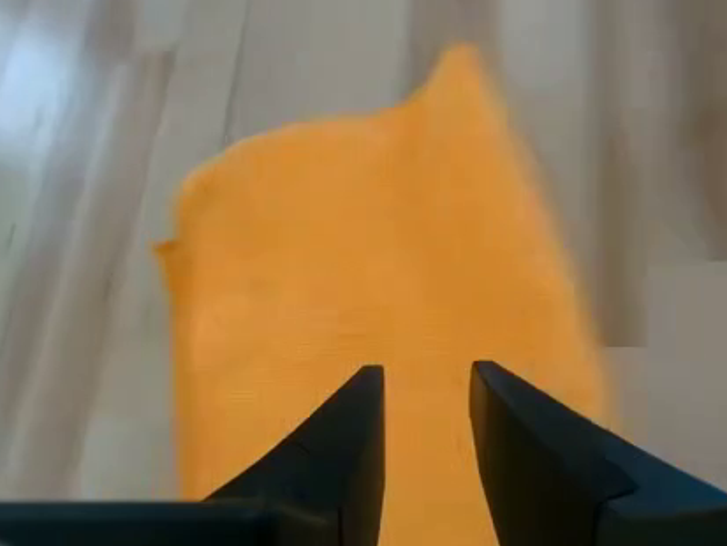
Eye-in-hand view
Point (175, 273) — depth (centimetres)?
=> Somewhere near 26.5 cm.
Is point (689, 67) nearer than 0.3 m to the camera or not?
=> Yes
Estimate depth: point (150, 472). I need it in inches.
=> Close to 9.2 in.
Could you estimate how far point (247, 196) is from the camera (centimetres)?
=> Depth: 25.7 cm.
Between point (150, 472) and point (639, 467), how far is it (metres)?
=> 0.217 m
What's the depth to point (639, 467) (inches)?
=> It's about 2.5 in away.
